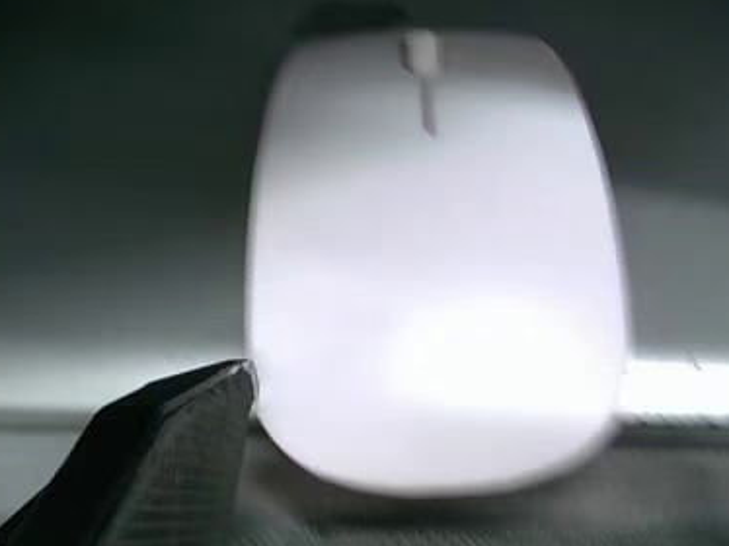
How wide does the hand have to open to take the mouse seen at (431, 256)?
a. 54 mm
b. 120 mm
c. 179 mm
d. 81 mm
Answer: a
